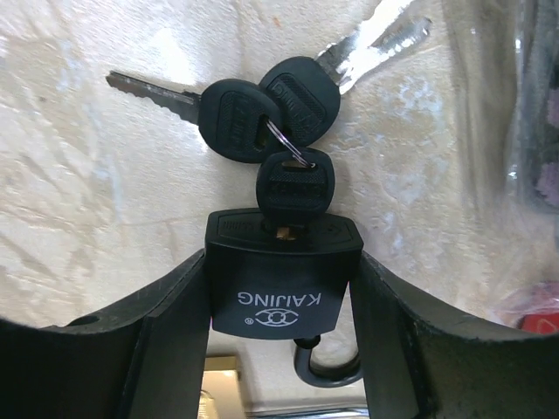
Of the spot at pixel (272, 404) and the spot at pixel (42, 388), the camera is closer to the spot at pixel (42, 388).
The camera's distance to the spot at pixel (83, 298) comes out to 6 in.
The segment joining the spot at pixel (4, 176) and the spot at pixel (417, 55) has a length of 6 in.
In camera coordinates, the spot at pixel (4, 176) has a depth of 5 in.
Seen from the camera, of the spot at pixel (417, 55) and the spot at pixel (383, 381) the further one is the spot at pixel (417, 55).
Going straight from the spot at pixel (272, 404) to the spot at pixel (42, 388) covers 7 in.
The estimated distance from the spot at pixel (383, 381) to the spot at pixel (34, 335) is 3 in.
